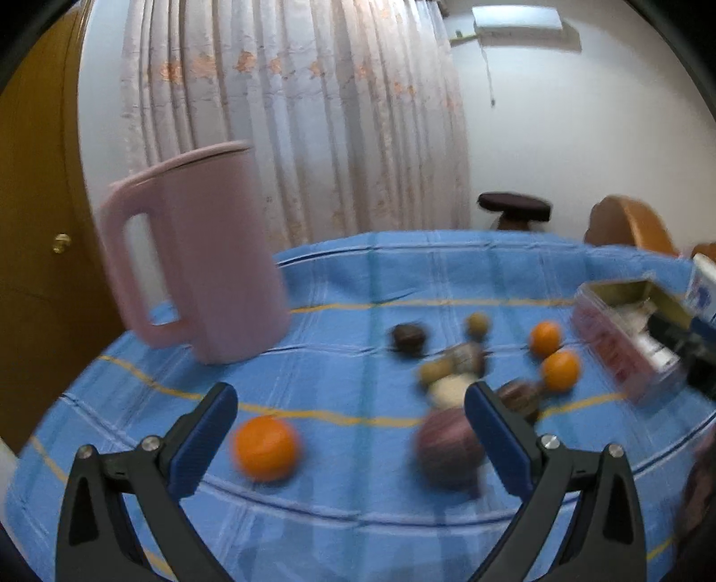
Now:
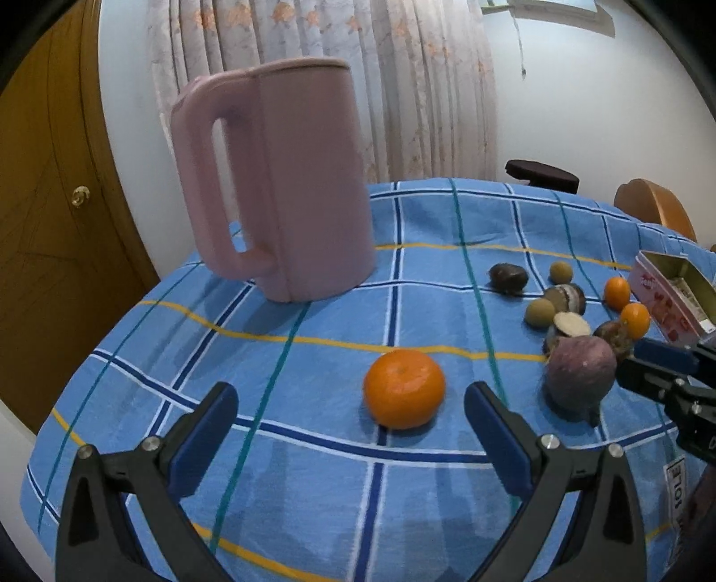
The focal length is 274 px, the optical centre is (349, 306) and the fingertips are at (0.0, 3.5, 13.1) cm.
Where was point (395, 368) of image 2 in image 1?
[254, 431]
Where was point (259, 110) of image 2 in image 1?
[164, 205]
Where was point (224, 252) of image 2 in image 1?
[146, 327]
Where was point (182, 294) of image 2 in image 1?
[132, 352]
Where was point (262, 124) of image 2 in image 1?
[167, 217]
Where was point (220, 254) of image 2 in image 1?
[143, 330]
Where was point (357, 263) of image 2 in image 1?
[267, 329]
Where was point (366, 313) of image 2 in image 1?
[262, 378]
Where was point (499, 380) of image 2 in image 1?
[366, 445]
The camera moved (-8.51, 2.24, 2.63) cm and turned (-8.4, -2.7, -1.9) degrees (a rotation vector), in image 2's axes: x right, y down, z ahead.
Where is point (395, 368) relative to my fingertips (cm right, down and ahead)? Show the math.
Same point in image 1: (254, 431)
Lens distortion: too large to triangulate
Depth ≈ 14.5 cm
Right of the camera = (x − centre x) × depth ÷ focal length = (395 − 349) × 14.5 ÷ 274 = 2.4 cm
Down from the camera = (y − centre y) × depth ÷ focal length = (368 − 306) × 14.5 ÷ 274 = 3.3 cm
Offset = (right, down, depth) − fingertips = (2.4, 3.3, 14.5) − (0.0, 3.5, 13.1) = (2.4, -0.2, 1.4) cm
Between the fingers? maybe
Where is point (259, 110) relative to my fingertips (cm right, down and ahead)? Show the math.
Same point in image 1: (164, 205)
Lens distortion: too large to triangulate
Depth ≈ 15.1 cm
Right of the camera ≈ -6.4 cm
Down from the camera ≈ -14.0 cm
Offset = (right, down, depth) − fingertips = (-6.4, -14.0, 15.1) − (0.0, 3.5, 13.1) = (-6.4, -17.5, 2.0) cm
Between the fingers? no
